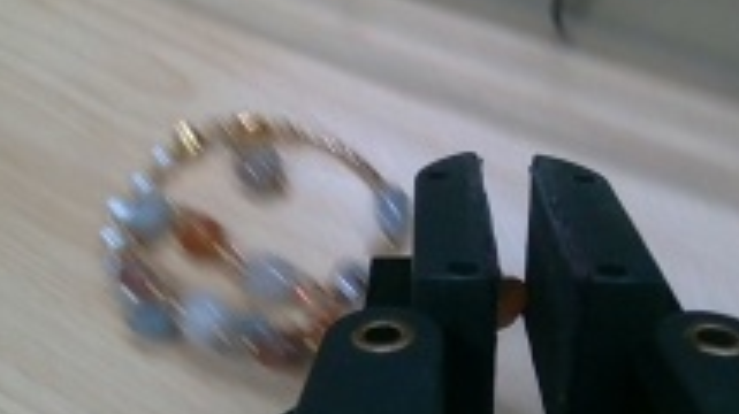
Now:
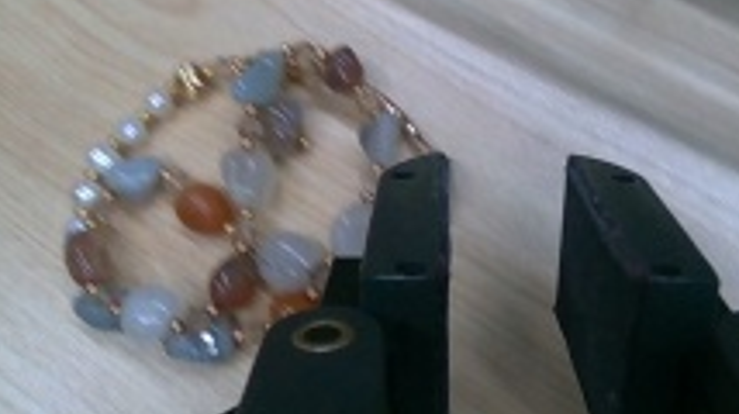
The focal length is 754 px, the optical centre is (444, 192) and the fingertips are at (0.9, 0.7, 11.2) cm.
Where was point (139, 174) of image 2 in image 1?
[153, 215]
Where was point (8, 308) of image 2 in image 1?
[27, 343]
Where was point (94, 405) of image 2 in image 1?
out of view
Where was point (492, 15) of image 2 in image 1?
[437, 82]
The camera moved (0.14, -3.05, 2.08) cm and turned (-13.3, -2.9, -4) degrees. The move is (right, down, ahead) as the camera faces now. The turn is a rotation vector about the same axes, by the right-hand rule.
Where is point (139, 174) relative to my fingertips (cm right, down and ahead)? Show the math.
In image 1: (153, 215)
Lens distortion: small
Corrected for the turn = (153, 215) rotated by (13.3, 2.9, 4) degrees = (195, 20)
Shift in y = 20 − 174 = -154 px
Pixels from centre = 20 − 192 = -172 px
Depth = (focal length × move down − pixels from centre × move ahead) / shift = (754 × (-3.05) − (-172) × 2.08) / (-154) = (-2299.7 − (-357.76)) / (-154) = -1941.94 / (-154) = 12.6 cm
Right of the camera = (x − centre x) × depth / focal length = (139 − 444) × 12.6 / 754 = -5.1 cm
Down from the camera = (y − centre y) × depth / focal length = (174 − 192) × 12.6 / 754 = -0.3 cm
From the fingertips = (right, down, depth) − fingertips = (-5.1, -0.3, 12.6) − (0.9, 0.7, 11.2) = (-6.0, -1.0, 1.4) cm
Would the fingertips close on that exact spot? no
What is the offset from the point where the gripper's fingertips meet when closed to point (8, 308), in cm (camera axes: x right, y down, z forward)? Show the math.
In image 1: (27, 343)
Lens distortion: small
Corrected for the turn = (27, 343) rotated by (13.3, 2.9, 4) degrees = (78, 138)
Shift in y = 138 − 308 = -170 px
Pixels from centre = 138 − 192 = -54 px
Depth = (focal length × move down − pixels from centre × move ahead) / shift = (754 × (-3.05) − (-54) × 2.08) / (-170) = (-2299.7 − (-112.32)) / (-170) = -2187.38 / (-170) = 12.9 cm
Right of the camera = (x − centre x) × depth / focal length = (8 − 444) × 12.9 / 754 = -7.5 cm
Down from the camera = (y − centre y) × depth / focal length = (308 − 192) × 12.9 / 754 = 2.0 cm
From the fingertips = (right, down, depth) − fingertips = (-7.5, 2.0, 12.9) − (0.9, 0.7, 11.2) = (-8.4, 1.3, 1.7) cm
Would the fingertips close on that exact spot? no
